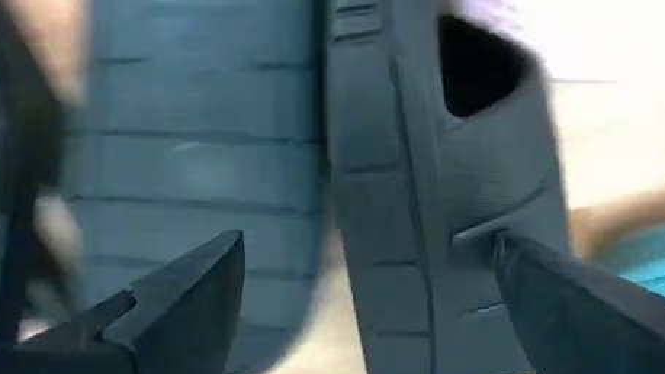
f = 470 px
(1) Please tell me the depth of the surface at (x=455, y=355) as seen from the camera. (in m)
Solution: Close to 0.122 m.
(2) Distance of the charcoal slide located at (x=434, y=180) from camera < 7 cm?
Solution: no
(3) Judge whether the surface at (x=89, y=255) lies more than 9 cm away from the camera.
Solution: yes
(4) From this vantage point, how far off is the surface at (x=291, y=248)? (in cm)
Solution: Estimated at 16.1 cm.
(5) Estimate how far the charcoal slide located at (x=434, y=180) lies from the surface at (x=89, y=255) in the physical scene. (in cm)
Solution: Straight line: 12.7 cm.
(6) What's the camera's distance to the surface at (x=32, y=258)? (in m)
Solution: 0.189 m or so.
